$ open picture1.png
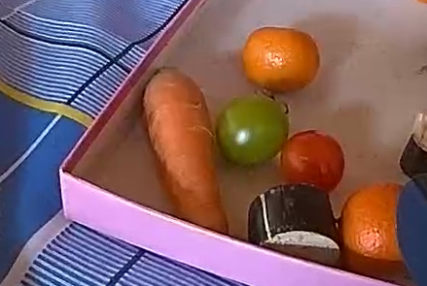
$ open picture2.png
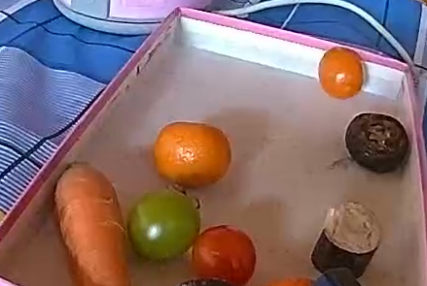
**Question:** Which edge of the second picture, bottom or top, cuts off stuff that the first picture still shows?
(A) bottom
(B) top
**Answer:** (A)

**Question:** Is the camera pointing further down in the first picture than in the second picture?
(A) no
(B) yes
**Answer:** (B)

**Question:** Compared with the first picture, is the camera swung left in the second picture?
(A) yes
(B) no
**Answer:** (B)

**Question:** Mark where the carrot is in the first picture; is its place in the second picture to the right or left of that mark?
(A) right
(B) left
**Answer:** (B)

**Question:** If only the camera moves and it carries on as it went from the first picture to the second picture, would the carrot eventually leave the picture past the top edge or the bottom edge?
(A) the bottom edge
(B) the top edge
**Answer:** (A)

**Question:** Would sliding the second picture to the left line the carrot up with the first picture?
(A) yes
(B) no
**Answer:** (B)

